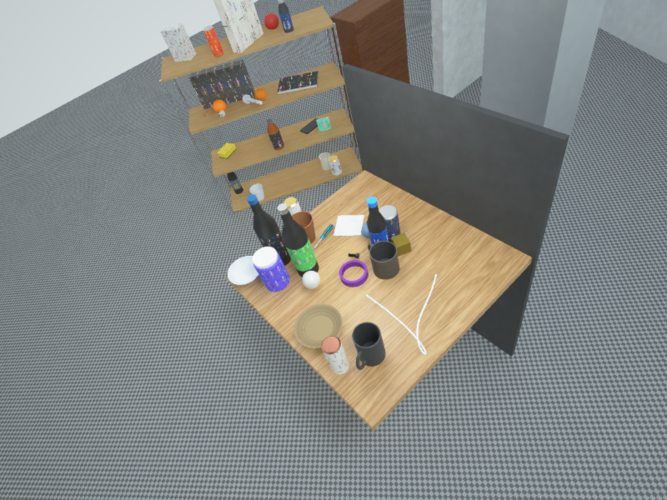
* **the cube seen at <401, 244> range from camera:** 4.5 feet
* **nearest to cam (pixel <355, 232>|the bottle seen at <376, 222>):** the bottle seen at <376, 222>
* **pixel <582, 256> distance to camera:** 6.6 feet
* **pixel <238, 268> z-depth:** 4.9 feet
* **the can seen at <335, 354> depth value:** 3.5 feet
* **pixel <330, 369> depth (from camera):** 3.9 feet
